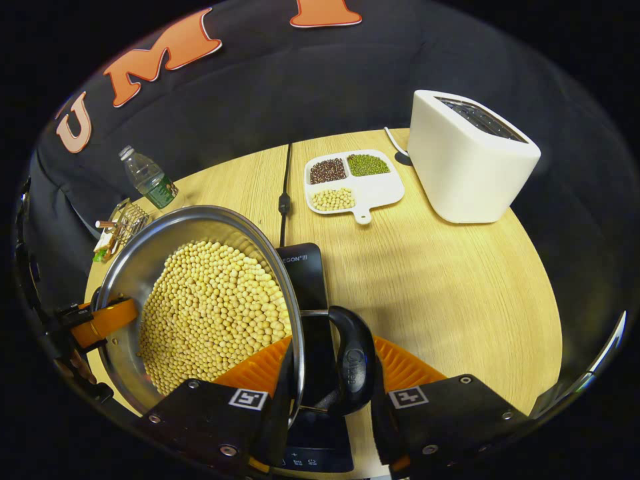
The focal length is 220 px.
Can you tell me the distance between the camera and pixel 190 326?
175mm

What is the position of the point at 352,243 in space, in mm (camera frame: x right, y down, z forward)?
(41, 5, 267)

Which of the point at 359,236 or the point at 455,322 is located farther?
the point at 359,236

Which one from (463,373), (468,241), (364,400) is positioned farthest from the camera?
(468,241)

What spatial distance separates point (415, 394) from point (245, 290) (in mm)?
163

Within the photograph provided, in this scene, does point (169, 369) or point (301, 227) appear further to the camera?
point (301, 227)

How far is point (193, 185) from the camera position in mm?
469

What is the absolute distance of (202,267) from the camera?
0.20 meters

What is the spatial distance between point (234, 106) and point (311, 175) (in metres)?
0.32

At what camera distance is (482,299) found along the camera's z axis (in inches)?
7.21

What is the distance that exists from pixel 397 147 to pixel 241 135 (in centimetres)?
39.7

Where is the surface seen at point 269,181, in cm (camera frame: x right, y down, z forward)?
(-9.9, -12.8, 38.9)

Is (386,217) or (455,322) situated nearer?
(455,322)

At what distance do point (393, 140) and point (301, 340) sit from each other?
43.2 centimetres

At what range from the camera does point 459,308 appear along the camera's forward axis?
0.611 ft

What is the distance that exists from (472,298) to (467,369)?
0.302ft

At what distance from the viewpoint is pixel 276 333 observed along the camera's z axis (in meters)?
0.15

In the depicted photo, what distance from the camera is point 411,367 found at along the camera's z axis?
8.5cm

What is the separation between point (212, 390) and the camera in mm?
60

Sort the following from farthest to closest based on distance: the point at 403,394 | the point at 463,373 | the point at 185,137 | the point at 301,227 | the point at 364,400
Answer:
the point at 185,137
the point at 301,227
the point at 463,373
the point at 364,400
the point at 403,394

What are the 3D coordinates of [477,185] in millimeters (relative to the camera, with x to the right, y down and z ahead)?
(170, -69, 179)

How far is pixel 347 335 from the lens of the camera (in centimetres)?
11.8

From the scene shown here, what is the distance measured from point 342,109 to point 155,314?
0.59 meters
